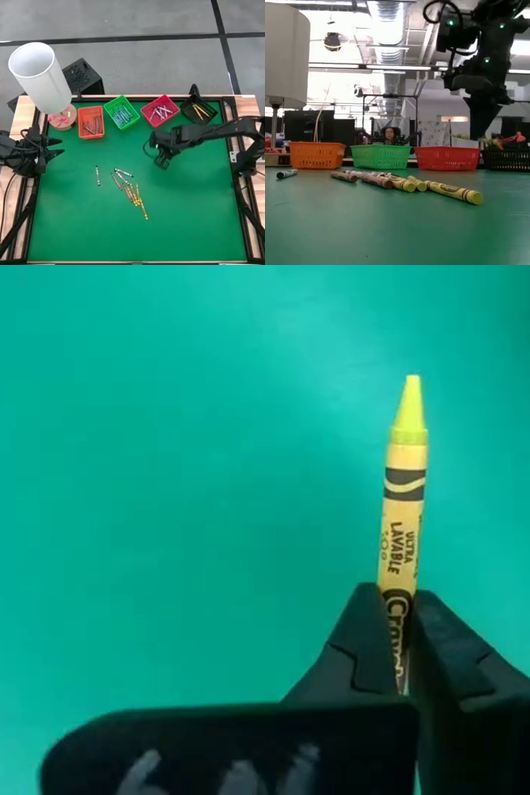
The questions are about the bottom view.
(1) 3.7 cm — is the thin yellow wax crayon at 402,485 closer than that to the camera?
Solution: No.
(2) camera to point 221,446 distance pls
Give it in cm.
Solution: Approximately 16.9 cm.
(3) Report the depth value at point 346,315. Give it in cm.
Solution: Approximately 16.1 cm.
(4) Compute the depth of point 327,580 in camera coordinates. Give it in cm.
Solution: Approximately 16.7 cm.
(5) How far away does point 10,523 sit from the point where this was shot? Give it in cm.
Solution: Approximately 18.0 cm.
(6) what is distance between the thin yellow wax crayon at 402,485 and point 327,580
Give it in cm.
Solution: Approximately 8.1 cm.
(7) Please verify whether the lens is less than 10 cm from point 526,395.
Solution: No.
(8) What's the distance from my viewpoint to point 167,295? Give it in cm.
Solution: Approximately 16.8 cm.
